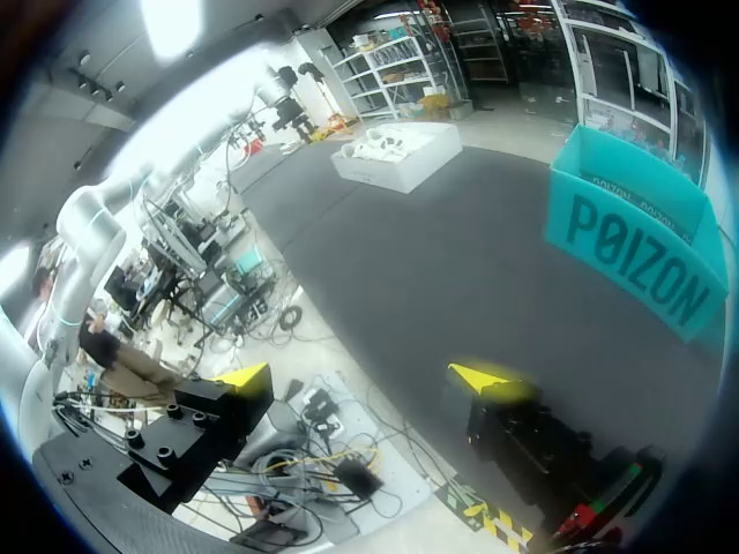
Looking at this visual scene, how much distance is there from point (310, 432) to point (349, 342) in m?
0.825

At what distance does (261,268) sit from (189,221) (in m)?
2.472

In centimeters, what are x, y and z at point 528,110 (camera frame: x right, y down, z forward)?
(244.0, -248.4, 227.9)

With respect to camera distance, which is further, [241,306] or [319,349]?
[241,306]

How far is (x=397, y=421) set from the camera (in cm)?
89.7

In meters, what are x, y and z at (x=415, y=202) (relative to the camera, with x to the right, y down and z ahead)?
(0.138, -0.200, 0.599)

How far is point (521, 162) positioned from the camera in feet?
1.724

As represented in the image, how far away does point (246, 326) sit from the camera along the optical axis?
72.33 inches

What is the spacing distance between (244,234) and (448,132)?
125.44 inches

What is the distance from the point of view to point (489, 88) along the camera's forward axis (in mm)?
3256

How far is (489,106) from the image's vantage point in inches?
107.75

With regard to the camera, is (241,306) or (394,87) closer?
(241,306)

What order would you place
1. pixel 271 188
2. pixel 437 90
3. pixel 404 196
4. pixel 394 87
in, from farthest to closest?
pixel 394 87, pixel 437 90, pixel 271 188, pixel 404 196

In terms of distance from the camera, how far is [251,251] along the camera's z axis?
7.674ft

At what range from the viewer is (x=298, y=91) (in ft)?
11.784

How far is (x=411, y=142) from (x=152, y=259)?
2.348 metres

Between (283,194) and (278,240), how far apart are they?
41.1 centimetres

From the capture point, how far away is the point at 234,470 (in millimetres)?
727

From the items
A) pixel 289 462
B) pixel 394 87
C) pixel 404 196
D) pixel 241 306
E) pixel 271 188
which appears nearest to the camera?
pixel 404 196

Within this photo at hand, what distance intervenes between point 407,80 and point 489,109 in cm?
133.4

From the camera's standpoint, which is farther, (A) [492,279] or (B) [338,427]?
(B) [338,427]

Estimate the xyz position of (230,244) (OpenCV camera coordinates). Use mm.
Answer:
(-1928, -522, 3190)

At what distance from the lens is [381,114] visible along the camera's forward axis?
13.340 feet
